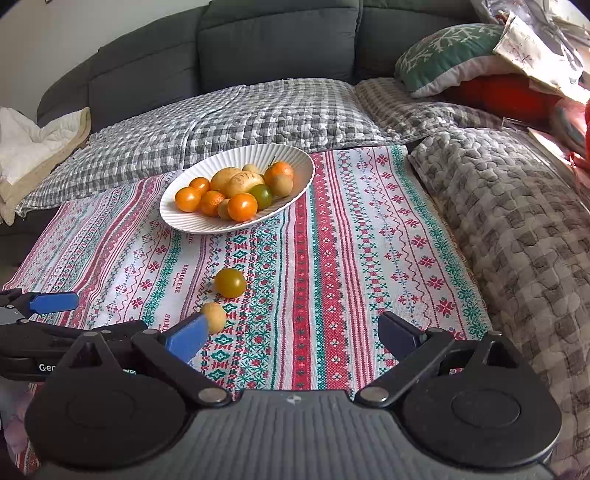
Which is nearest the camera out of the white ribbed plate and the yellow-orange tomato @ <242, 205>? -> yellow-orange tomato
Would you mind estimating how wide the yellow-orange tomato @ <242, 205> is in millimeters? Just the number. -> 33
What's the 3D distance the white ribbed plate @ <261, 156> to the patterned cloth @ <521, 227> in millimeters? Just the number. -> 370
